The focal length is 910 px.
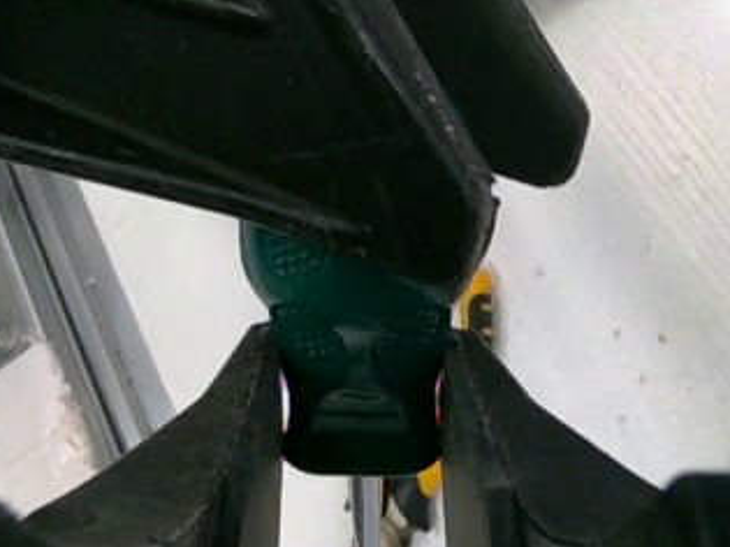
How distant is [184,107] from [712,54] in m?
0.274

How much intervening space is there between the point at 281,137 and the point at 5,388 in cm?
35.8

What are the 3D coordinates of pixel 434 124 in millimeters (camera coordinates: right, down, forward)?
(8, -16, 98)

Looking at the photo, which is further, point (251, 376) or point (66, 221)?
point (66, 221)

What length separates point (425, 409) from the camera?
0.438 feet

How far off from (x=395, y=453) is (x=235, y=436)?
0.043 m

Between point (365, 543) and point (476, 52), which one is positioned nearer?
point (476, 52)

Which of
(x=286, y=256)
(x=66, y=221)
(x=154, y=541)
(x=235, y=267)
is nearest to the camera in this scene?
(x=154, y=541)

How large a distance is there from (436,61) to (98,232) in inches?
12.62

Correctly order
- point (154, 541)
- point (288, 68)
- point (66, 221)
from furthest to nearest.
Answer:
point (66, 221) → point (288, 68) → point (154, 541)

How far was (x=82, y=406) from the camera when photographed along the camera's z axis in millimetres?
406

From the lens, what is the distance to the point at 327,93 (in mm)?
100

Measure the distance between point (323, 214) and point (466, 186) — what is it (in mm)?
18

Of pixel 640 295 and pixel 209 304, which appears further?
pixel 209 304

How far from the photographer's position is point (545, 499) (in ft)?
0.259

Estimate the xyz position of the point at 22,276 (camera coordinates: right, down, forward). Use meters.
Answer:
(-0.160, 0.001, 0.427)

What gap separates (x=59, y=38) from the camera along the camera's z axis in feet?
0.362

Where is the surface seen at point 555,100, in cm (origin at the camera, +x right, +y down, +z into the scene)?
(2.8, -2.5, 13.1)

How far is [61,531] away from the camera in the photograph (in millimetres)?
72

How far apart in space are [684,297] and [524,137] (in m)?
0.208

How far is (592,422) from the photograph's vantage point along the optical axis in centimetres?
32.6

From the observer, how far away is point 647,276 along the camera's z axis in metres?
0.326

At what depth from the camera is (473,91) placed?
0.134 meters
